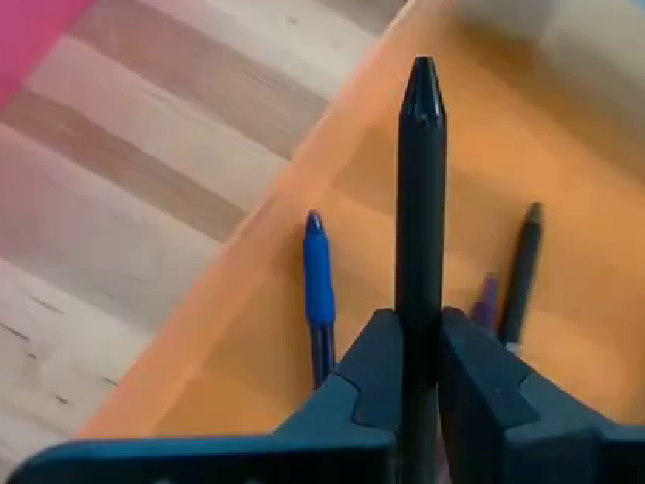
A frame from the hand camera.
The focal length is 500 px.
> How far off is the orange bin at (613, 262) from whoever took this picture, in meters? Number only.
0.223
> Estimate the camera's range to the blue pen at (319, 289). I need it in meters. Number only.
0.198
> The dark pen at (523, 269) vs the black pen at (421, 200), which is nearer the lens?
black pen
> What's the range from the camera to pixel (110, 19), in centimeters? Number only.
22.1
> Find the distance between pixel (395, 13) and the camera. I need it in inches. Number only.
9.2
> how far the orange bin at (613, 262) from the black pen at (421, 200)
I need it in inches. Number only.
7.0
